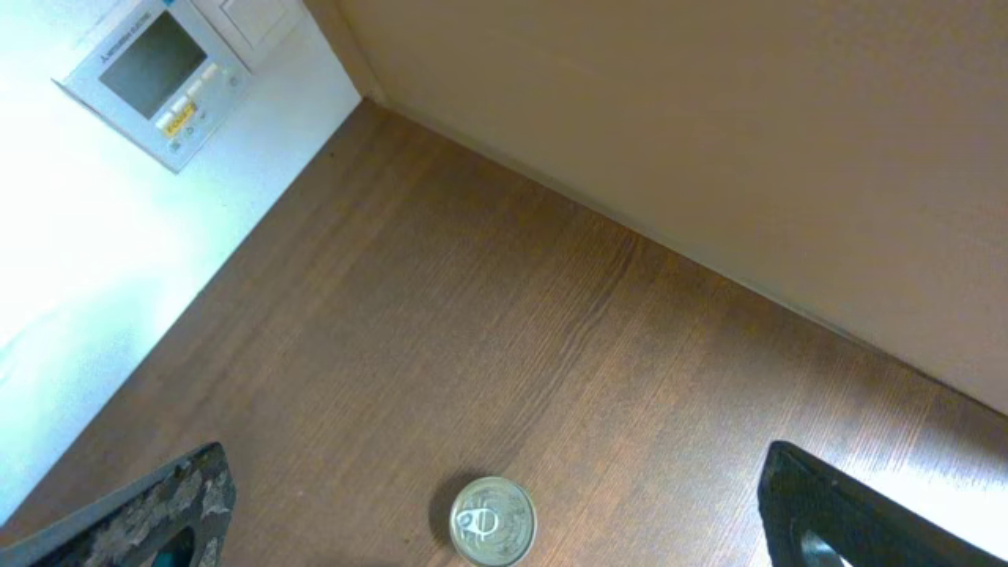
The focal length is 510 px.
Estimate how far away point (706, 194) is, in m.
0.437
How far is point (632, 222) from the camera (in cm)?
54.8
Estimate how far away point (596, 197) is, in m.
0.550
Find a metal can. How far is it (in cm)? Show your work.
Pixel: (495, 526)
Opposite edges: (451, 522), (536, 522)
Size in pixels = 536 - 451 = 85 px
Actual size ~ 7.4 cm
Distance = focal length * actual size / size in pixels = 510 * 7.4 / 85 = 44.4 cm
